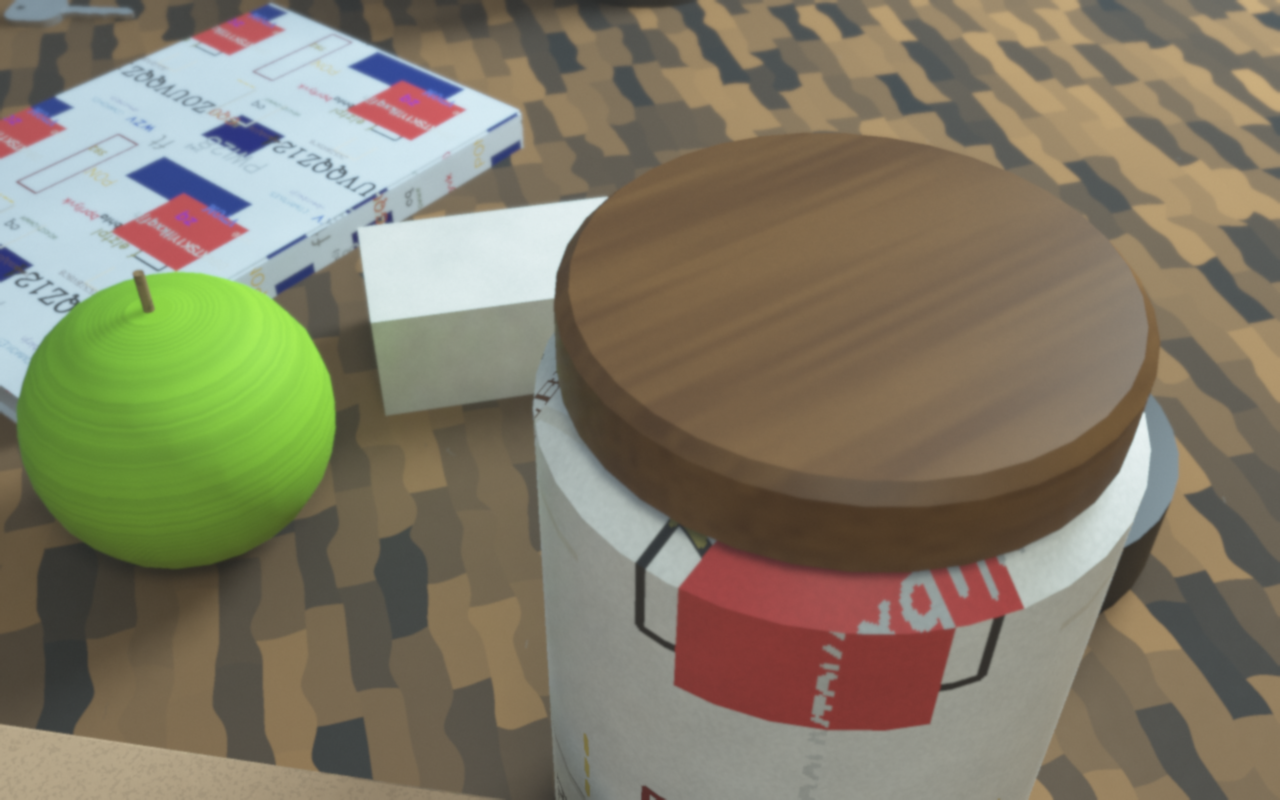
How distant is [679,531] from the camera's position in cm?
16.1

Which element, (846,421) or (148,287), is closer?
(846,421)

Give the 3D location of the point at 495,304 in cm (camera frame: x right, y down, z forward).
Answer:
(-3.8, -2.5, 34.9)

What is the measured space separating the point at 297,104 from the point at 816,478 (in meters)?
0.36

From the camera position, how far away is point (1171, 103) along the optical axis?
49.8 centimetres

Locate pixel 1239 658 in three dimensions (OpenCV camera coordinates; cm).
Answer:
(13.9, 6.0, 30.5)

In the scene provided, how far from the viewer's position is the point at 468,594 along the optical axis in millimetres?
317

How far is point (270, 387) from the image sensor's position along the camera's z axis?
0.29 metres

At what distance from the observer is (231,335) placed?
29.2 cm

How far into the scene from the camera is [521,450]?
35.4 cm

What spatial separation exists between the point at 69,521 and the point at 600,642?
0.542 feet

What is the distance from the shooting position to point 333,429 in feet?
1.04

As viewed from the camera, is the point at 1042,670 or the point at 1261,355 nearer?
the point at 1042,670

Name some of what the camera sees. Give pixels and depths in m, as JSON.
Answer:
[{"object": "key", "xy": [56, 13], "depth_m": 0.537}]

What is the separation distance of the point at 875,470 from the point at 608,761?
0.249ft

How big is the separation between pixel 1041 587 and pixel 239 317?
20.0 cm

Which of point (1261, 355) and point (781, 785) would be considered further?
point (1261, 355)

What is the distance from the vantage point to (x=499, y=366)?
0.36 metres
